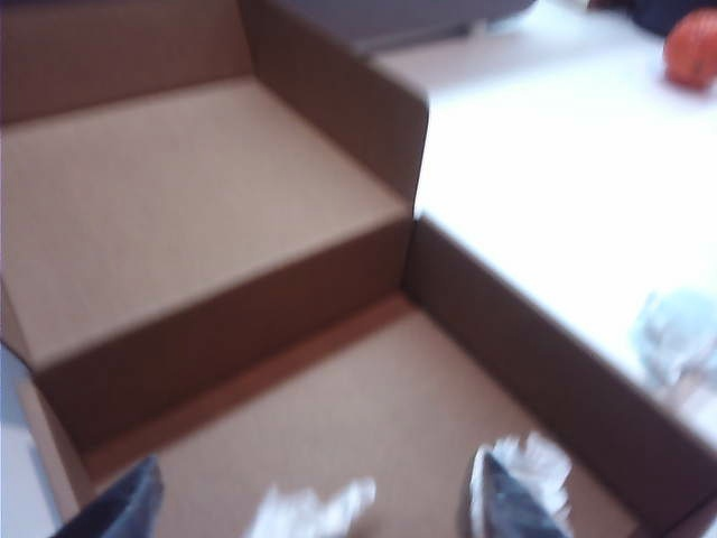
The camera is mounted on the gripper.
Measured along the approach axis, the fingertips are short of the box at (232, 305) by 13 cm.
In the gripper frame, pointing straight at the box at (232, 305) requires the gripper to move down.
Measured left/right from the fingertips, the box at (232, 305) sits 5 cm left.
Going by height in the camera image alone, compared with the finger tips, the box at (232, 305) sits higher.
